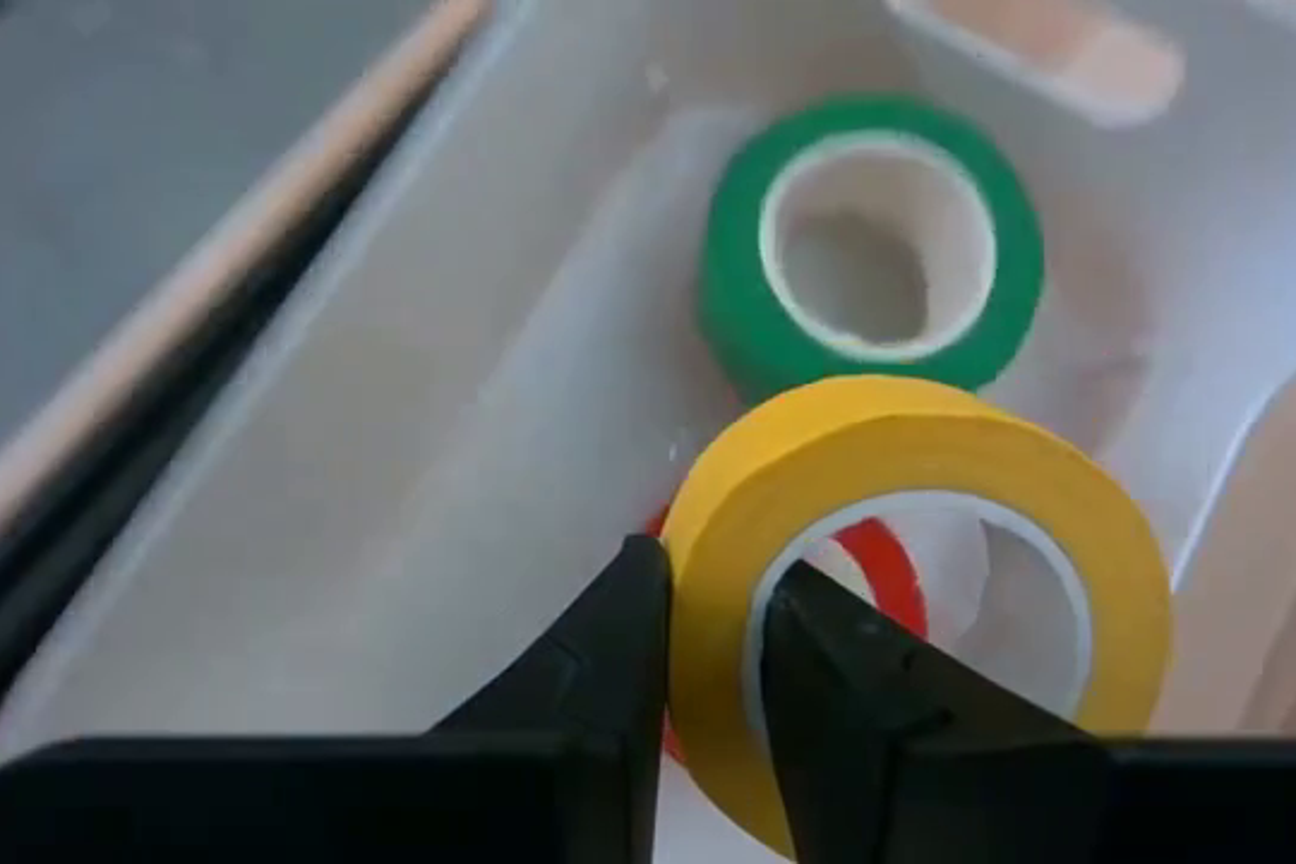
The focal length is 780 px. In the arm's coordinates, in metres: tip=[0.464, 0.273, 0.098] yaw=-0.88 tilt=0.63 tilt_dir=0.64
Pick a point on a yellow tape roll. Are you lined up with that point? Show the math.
Yellow tape roll: at (853, 440)
Where the gripper would land if lowered vertically: (710, 575)
Error right in the image ≈ 0.014 m
Error up in the image ≈ 0.012 m
Image right, in the arm's axes = (cos(yaw), sin(yaw)) = (cos(-0.88), sin(-0.88)) = (0.637, -0.771)
Image up, in the arm's axes = (-sin(yaw), cos(yaw)) = (0.771, 0.637)
Move = error right × image right + error up × image up = 0.014 × (0.637, -0.771) + 0.012 × (0.771, 0.637) = (0.018, -0.003) m
New position = tip + move = (0.464, 0.273) + (0.018, -0.003) = (0.482, 0.270) m
Distance to move = √(0.018² + (-0.003)²) = 0.018 m
Lined up (within 0.02 m)? 0.018 < 0.02, so yes
